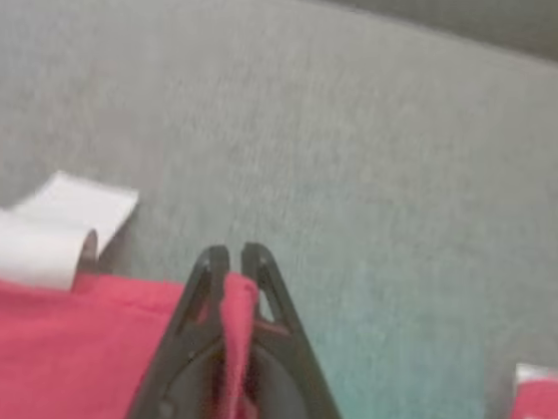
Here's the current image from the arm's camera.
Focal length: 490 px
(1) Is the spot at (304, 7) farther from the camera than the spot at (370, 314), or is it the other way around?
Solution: spot at (304, 7)
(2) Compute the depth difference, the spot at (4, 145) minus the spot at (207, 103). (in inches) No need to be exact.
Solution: -1
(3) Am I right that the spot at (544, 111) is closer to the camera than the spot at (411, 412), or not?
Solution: No.
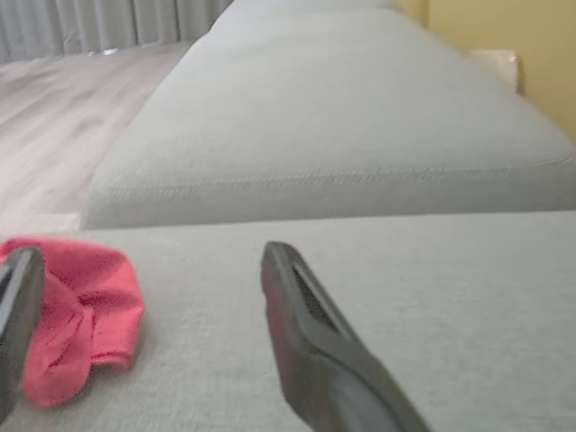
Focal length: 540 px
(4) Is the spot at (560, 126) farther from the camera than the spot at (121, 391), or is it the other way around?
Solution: spot at (560, 126)
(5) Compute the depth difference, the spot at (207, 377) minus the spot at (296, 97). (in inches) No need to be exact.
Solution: -20
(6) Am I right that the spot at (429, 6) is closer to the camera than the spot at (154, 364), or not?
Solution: No.
